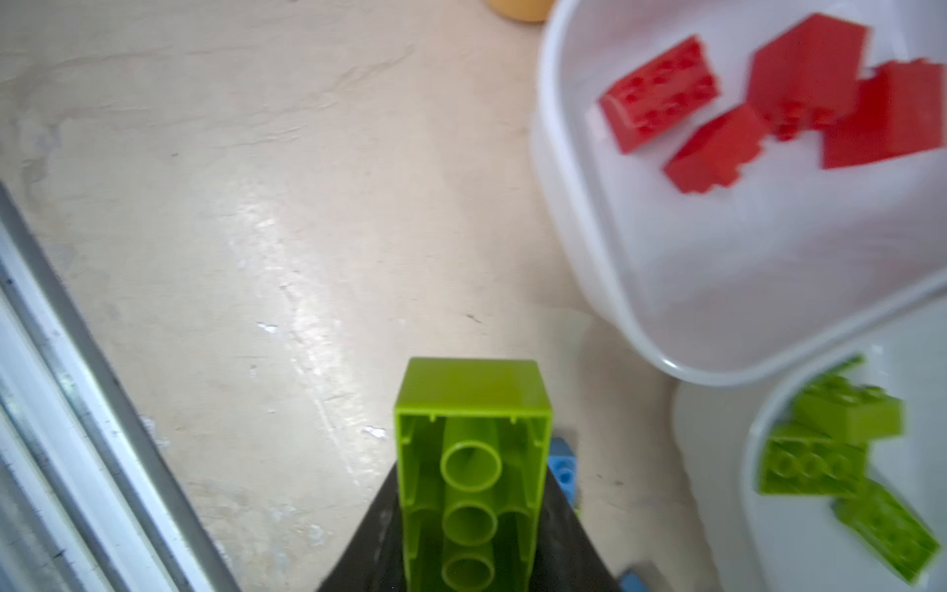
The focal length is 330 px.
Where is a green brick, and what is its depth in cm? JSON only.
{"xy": [810, 465], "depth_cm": 18.8}
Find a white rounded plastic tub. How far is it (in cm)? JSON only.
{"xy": [731, 278], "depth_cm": 19.4}
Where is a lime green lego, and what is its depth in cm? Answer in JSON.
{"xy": [471, 408], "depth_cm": 6.5}
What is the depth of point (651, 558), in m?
0.212
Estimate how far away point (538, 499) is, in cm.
6.9
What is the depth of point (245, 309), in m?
0.180
